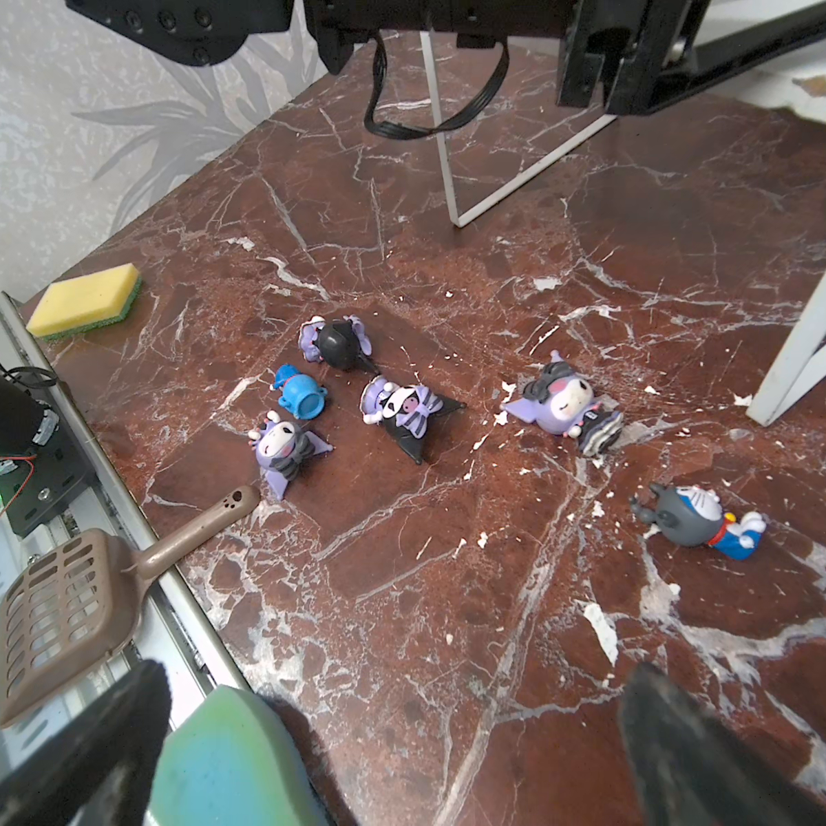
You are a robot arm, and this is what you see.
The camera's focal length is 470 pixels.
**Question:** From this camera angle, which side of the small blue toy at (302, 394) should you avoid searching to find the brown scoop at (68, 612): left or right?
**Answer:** right

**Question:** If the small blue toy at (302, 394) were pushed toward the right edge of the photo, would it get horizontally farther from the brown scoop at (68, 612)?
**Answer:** yes

